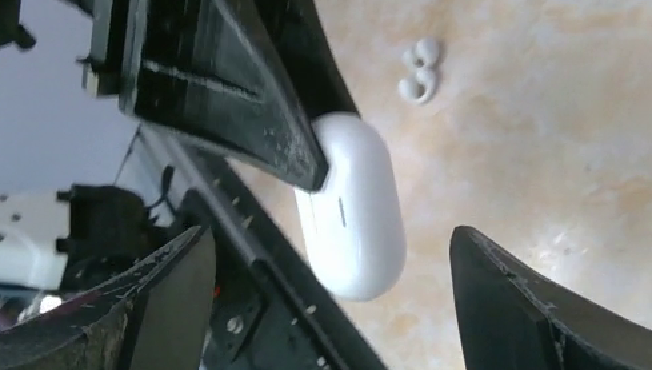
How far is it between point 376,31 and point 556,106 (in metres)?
0.181

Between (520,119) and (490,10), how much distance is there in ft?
0.276

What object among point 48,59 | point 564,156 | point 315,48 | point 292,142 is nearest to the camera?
point 292,142

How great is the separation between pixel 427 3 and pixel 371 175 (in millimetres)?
266

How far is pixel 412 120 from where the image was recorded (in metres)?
0.410

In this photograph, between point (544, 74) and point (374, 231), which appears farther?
point (544, 74)

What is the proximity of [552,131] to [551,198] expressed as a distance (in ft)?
0.127

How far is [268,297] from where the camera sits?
498 mm

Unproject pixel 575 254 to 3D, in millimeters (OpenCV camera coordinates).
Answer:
(132, 37, 301)

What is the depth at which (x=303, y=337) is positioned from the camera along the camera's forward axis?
0.455m

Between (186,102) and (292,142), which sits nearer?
(292,142)

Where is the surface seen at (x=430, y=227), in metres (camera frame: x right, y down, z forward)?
(0.069, 0.028, 0.381)

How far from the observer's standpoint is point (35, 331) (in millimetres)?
84

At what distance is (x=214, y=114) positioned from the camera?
0.710 feet

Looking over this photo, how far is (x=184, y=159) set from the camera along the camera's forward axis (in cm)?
67.6

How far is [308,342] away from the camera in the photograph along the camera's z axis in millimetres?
448

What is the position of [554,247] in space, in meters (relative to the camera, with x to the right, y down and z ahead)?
(0.125, 0.034, 0.311)

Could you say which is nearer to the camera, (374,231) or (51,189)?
(374,231)

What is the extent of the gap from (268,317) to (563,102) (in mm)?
296

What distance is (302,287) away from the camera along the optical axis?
1.566 ft

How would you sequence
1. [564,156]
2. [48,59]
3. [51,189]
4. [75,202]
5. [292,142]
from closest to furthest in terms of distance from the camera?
[292,142] < [564,156] < [75,202] < [48,59] < [51,189]

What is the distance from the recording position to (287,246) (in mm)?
499

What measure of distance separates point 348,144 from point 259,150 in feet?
0.112
